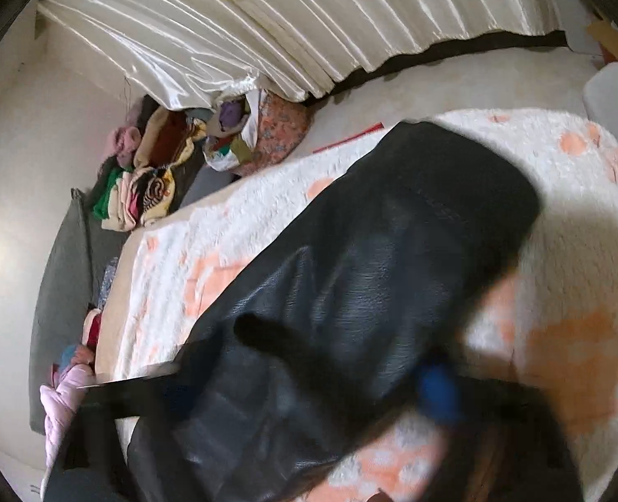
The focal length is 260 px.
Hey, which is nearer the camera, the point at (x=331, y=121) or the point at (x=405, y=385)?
The point at (x=405, y=385)

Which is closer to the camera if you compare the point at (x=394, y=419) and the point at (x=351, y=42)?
The point at (x=394, y=419)

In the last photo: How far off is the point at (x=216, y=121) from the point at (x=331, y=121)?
About 63.8 centimeters

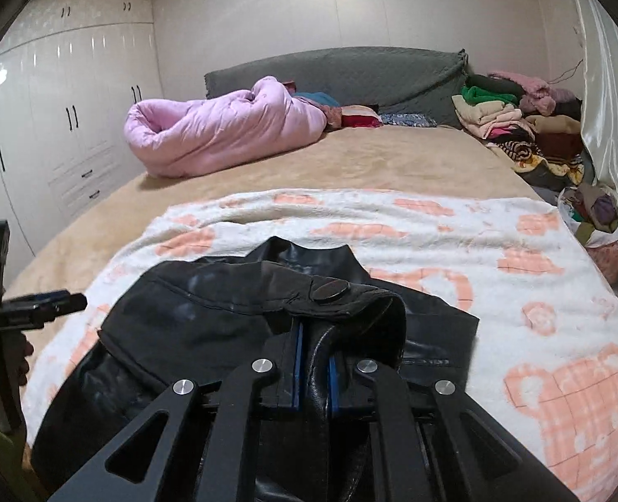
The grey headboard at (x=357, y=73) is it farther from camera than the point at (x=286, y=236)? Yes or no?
Yes

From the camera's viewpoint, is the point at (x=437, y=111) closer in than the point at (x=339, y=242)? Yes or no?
No

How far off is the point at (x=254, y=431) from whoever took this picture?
About 5.0 centimeters

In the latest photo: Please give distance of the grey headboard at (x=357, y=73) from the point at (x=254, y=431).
About 198.8 centimeters

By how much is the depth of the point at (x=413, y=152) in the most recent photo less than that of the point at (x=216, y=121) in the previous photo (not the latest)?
34.4 centimeters

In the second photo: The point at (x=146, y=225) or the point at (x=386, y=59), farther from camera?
The point at (x=386, y=59)

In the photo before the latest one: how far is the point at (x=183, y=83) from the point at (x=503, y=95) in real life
About 165.2 centimeters

